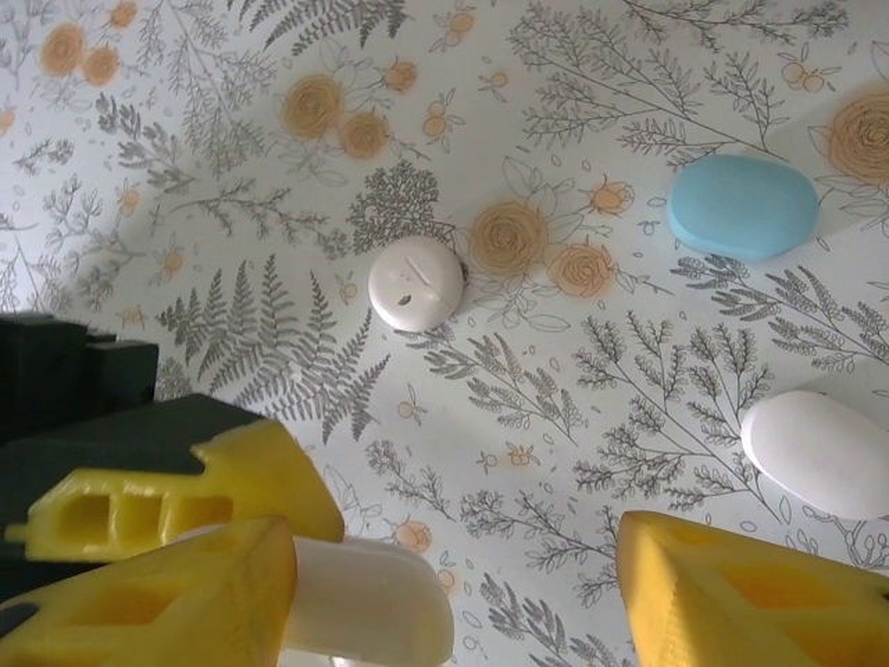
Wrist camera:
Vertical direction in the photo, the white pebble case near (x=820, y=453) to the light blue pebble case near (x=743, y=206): up.
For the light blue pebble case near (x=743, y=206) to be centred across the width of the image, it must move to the left.
